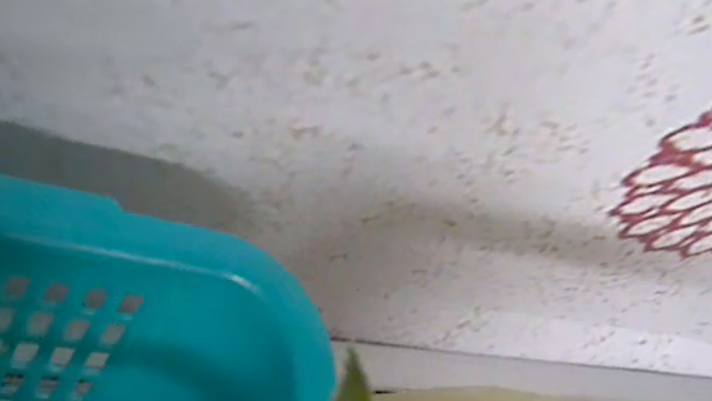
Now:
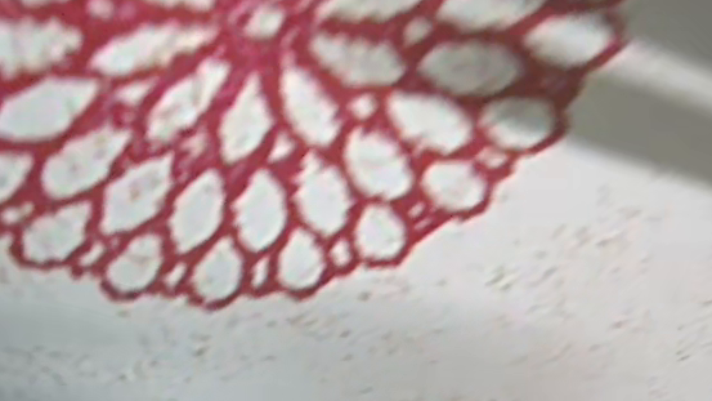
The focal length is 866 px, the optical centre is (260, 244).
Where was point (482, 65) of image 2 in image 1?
out of view
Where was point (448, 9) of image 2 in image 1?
out of view
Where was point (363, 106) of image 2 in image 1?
out of view
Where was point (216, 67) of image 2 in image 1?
out of view
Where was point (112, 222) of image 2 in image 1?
out of view
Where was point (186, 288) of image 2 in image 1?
out of view
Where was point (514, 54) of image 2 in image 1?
out of view
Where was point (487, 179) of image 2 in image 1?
out of view
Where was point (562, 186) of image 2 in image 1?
out of view
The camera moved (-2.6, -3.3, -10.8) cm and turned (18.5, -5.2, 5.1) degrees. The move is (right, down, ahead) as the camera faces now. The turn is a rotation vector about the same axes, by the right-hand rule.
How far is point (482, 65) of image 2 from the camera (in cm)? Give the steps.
Same point in image 1: out of view, so can't triangulate
Depth ≈ 23.9 cm
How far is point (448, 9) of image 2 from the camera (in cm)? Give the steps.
Same point in image 1: out of view, so can't triangulate
Depth ≈ 22.6 cm
